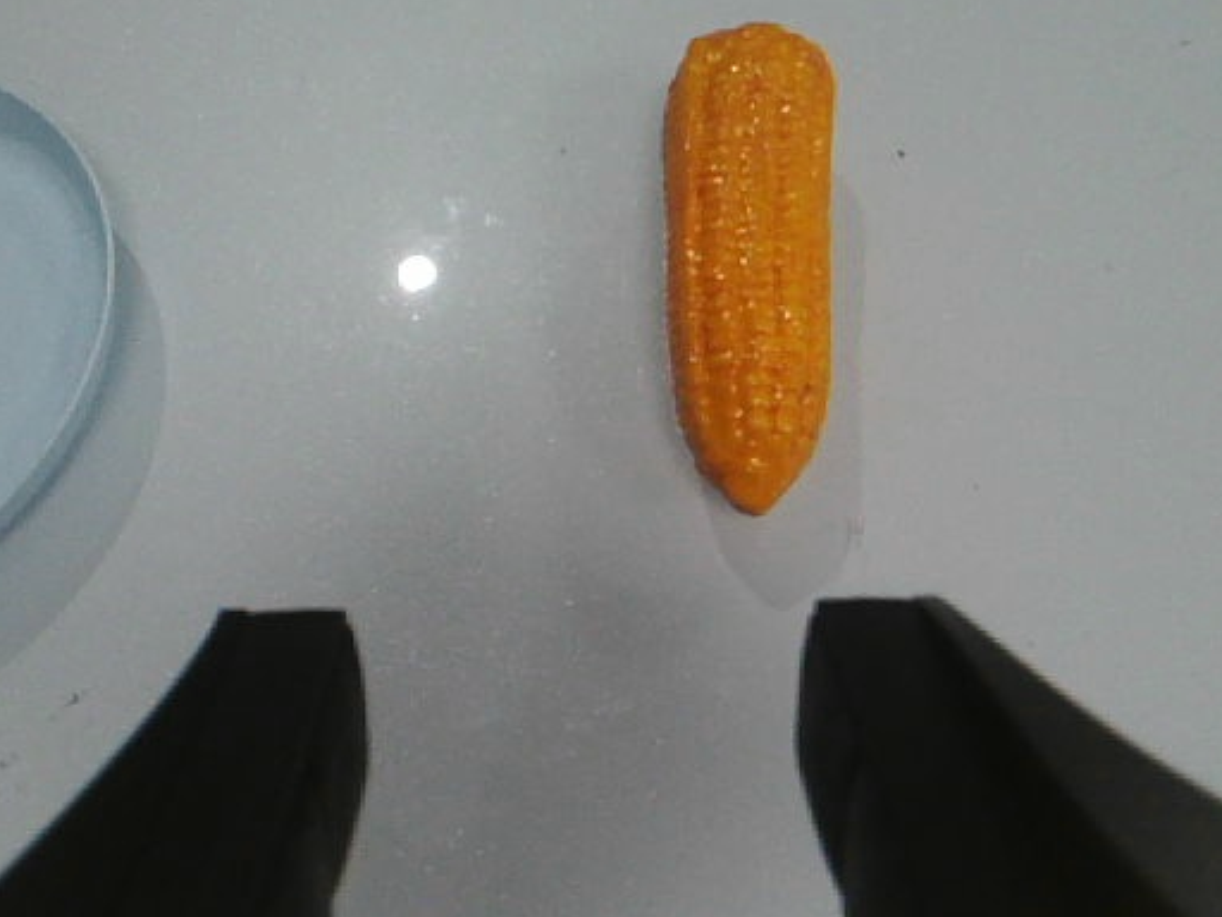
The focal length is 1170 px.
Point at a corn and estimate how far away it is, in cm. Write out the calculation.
Pixel: (755, 89)
Endpoints: (669, 267), (829, 269)
Size in the image = √((829 - 669)² + (269 - 267)²) = 160 px
Actual size ≈ 3.9 cm
Depth = focal length × actual size / size in the image = 1170 × 3.9 / 160 = 28.5 cm
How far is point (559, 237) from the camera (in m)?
0.340
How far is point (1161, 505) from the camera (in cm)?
29.3
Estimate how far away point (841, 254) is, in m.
0.330
